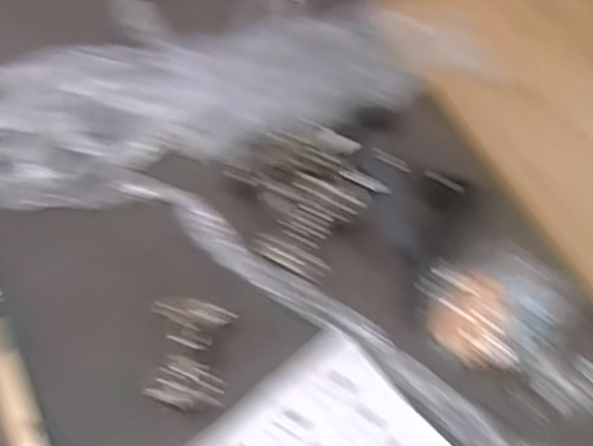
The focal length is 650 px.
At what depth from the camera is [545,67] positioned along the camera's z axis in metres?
0.848

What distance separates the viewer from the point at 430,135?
2.408 ft

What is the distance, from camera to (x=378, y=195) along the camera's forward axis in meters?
0.696

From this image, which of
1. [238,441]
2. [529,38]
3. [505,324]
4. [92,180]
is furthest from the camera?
[529,38]

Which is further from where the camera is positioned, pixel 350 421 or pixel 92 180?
pixel 92 180

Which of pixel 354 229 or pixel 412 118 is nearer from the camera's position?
pixel 354 229

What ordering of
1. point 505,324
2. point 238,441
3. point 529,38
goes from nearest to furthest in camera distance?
point 238,441 → point 505,324 → point 529,38

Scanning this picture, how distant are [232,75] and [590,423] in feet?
1.639

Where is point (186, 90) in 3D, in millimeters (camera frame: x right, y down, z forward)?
(-125, -149, 726)

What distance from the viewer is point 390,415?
0.550 m

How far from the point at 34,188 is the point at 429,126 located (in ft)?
1.430

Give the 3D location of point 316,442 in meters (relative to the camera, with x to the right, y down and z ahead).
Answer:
(0.016, 0.179, 0.536)

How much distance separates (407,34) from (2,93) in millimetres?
490

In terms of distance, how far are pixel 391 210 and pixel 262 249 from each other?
15.1 cm

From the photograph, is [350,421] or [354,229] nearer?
[350,421]

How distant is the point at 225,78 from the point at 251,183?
0.149 m

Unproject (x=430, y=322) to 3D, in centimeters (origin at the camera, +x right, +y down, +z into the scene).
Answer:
(12.0, 8.9, 59.4)

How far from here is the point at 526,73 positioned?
835 mm

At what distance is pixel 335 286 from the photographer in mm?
640

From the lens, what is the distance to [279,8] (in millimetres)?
927

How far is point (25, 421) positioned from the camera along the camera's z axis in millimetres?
548

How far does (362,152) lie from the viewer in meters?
0.688

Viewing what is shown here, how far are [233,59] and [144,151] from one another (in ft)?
0.509
